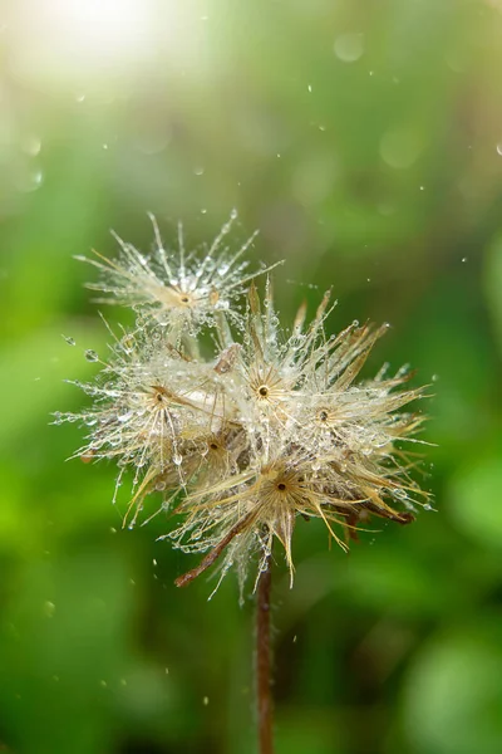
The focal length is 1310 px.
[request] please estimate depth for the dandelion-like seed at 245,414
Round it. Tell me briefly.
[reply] In this image, the depth of the dandelion-like seed at 245,414 is roughly 3 inches.
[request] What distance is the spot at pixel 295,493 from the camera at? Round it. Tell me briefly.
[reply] Along the camera's viewing axis, the spot at pixel 295,493 is 3 inches out.
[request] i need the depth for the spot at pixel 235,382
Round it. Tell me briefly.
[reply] From the lens, the spot at pixel 235,382 is about 3 inches away.
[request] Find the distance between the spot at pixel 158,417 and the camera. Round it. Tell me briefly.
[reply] In camera coordinates, the spot at pixel 158,417 has a depth of 3 inches.
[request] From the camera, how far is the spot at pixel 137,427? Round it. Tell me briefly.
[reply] From the lens, the spot at pixel 137,427 is about 3 inches away.
